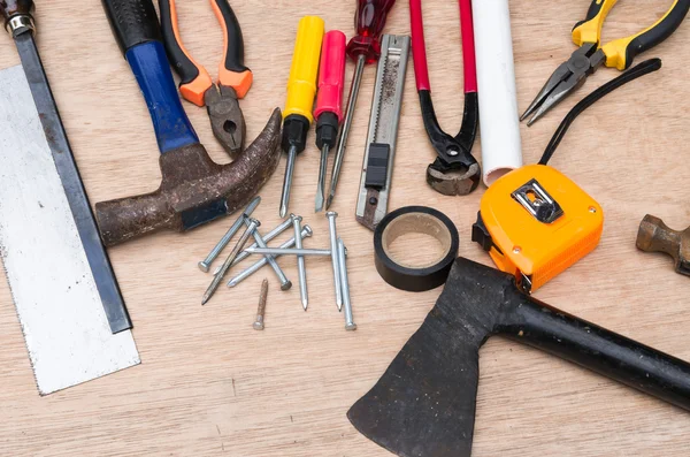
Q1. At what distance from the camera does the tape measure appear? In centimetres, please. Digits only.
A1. 86.3

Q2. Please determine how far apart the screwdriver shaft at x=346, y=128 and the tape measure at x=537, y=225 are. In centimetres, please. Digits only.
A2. 17.4

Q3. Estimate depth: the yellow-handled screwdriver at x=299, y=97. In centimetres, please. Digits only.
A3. 94.0

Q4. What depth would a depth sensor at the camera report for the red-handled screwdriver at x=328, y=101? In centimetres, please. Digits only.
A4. 93.6

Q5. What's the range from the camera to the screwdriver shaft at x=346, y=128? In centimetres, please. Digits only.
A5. 94.3

